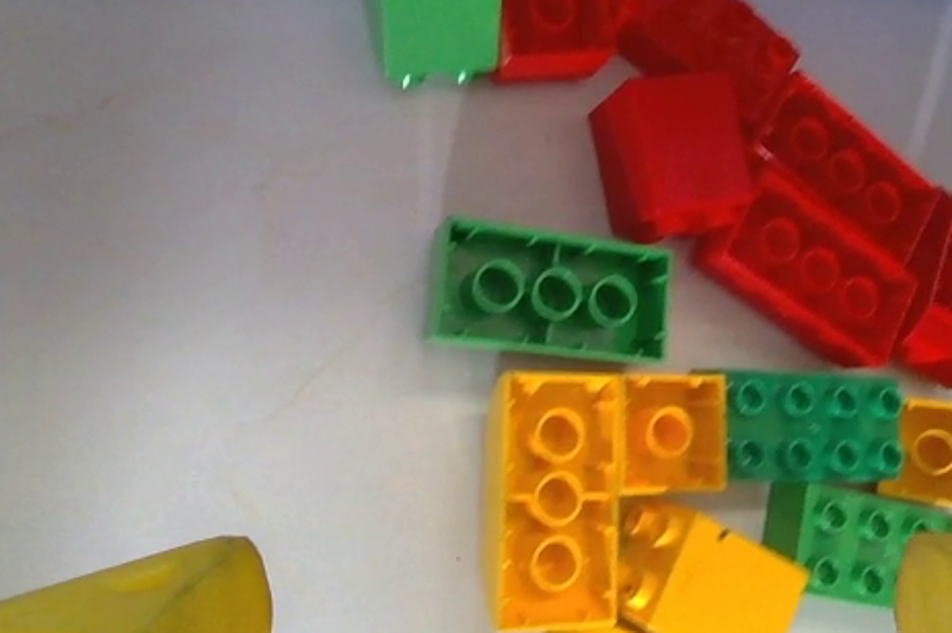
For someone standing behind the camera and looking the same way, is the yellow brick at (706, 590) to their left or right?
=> Right
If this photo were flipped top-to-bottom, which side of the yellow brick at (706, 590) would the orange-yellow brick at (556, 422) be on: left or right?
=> Left
